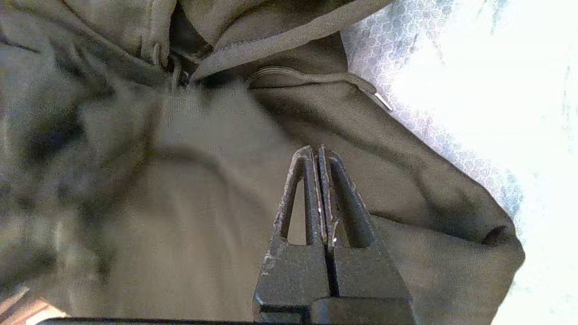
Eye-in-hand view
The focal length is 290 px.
How far is the surface at (341, 132) away from the surface at (564, 254)?
about 17.9 cm

How far is the surface at (228, 204) away from the surface at (177, 234)?
about 5.6 cm

How far is the surface at (465, 162) away from the surface at (254, 47)?
about 17.5 cm

Looking at this photo, what's the depth of the surface at (177, 234)?
about 24.5 cm

Tell me how far into the scene the surface at (425, 55) sits, measured from the camera.
about 21.2 cm

